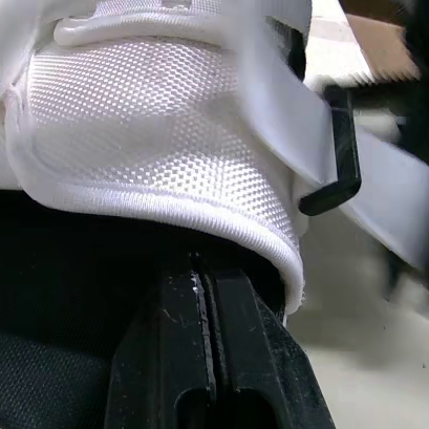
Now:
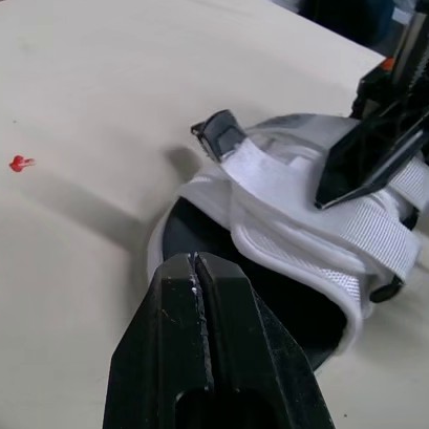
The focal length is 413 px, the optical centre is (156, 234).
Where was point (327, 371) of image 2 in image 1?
hidden
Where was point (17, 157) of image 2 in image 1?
out of view
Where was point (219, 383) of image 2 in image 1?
on the gripper
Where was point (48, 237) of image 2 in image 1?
out of view
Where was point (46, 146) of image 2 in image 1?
out of view
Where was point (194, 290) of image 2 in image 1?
on the gripper
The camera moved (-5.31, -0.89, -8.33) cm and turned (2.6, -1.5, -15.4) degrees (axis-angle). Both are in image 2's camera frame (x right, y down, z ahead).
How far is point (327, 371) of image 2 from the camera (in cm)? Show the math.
In image 1: hidden, so can't triangulate
Estimated depth ~ 18.0 cm
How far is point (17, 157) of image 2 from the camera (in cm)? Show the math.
In image 1: out of view, so can't triangulate
Estimated depth ~ 21.2 cm
